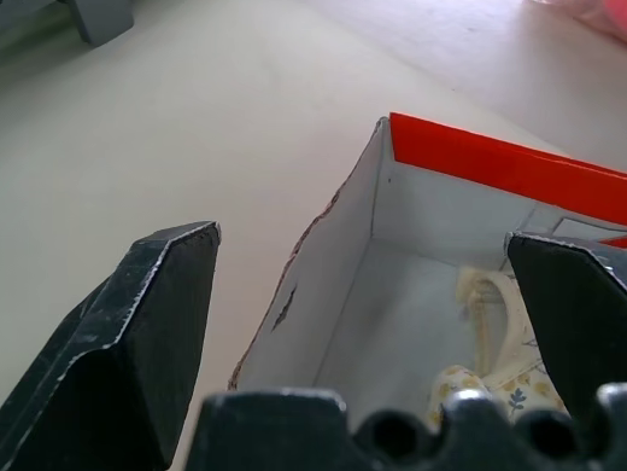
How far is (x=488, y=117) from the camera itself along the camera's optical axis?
0.924 feet

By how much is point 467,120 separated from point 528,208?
0.345 feet

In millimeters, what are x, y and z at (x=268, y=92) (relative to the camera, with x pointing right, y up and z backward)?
(-28, 91, -300)

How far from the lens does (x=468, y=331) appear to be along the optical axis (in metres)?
0.21

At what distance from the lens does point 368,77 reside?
308 millimetres

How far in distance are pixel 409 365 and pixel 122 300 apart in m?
0.16

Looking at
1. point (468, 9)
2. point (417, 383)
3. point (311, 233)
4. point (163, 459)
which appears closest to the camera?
point (163, 459)

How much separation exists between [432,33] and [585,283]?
1.022 feet

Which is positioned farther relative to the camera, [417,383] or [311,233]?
[417,383]

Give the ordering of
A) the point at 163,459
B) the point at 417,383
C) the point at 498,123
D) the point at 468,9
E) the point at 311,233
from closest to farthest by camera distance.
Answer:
the point at 163,459 → the point at 311,233 → the point at 417,383 → the point at 498,123 → the point at 468,9

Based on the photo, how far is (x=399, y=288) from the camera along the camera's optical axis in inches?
8.90

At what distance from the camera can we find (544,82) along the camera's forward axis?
0.30 metres

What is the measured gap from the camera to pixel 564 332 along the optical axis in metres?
0.08

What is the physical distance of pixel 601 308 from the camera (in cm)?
6.9

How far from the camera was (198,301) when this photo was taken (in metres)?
0.09

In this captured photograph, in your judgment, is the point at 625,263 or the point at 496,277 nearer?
the point at 625,263

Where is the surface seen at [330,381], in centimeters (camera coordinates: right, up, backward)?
(0.8, -6.0, -20.0)

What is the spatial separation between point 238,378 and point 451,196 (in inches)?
4.97

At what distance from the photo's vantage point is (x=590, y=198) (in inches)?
7.10

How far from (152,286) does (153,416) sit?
0.02 m

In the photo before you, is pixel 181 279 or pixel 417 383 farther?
pixel 417 383

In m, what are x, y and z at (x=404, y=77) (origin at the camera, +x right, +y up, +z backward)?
(0.060, 0.104, -0.307)

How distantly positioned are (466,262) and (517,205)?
43 mm
